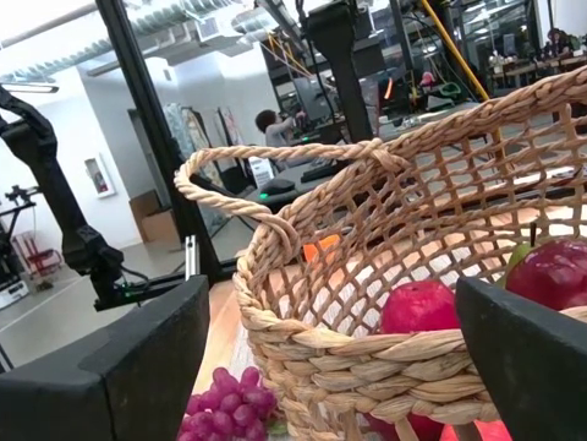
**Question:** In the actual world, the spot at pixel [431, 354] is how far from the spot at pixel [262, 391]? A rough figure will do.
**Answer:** About 30 cm

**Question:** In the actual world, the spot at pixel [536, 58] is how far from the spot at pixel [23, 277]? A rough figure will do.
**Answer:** About 662 cm

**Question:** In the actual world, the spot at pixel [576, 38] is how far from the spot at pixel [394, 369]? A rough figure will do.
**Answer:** About 607 cm

